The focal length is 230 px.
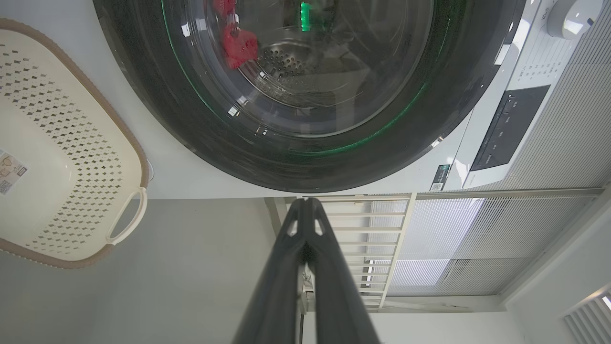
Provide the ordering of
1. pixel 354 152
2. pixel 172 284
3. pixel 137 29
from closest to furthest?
1. pixel 137 29
2. pixel 354 152
3. pixel 172 284

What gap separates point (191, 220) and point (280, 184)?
545 millimetres

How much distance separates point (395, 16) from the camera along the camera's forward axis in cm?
28.5

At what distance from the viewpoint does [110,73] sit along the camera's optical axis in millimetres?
334

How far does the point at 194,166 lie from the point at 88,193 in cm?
18.7

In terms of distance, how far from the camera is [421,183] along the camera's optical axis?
0.441m

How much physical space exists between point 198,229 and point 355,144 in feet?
2.315

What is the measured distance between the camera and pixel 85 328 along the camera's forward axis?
0.424 metres

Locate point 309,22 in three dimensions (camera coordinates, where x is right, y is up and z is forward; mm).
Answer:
(5, 211, 327)

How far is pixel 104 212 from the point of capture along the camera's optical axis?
0.378 metres

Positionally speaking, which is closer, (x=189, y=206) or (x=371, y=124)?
(x=371, y=124)

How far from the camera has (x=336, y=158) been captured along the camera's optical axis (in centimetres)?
37.6

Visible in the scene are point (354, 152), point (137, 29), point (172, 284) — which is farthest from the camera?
point (172, 284)

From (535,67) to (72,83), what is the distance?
2.158ft

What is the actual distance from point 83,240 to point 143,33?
0.313 m

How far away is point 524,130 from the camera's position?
37.9 cm

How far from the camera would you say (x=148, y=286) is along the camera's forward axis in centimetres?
59.0

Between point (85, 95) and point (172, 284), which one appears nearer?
point (85, 95)

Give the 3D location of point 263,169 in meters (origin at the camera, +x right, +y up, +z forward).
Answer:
(-0.068, 0.000, 0.381)

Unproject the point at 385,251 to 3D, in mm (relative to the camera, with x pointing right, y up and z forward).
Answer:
(710, -721, 2054)

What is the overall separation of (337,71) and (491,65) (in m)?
0.194

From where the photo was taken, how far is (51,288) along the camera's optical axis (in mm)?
371
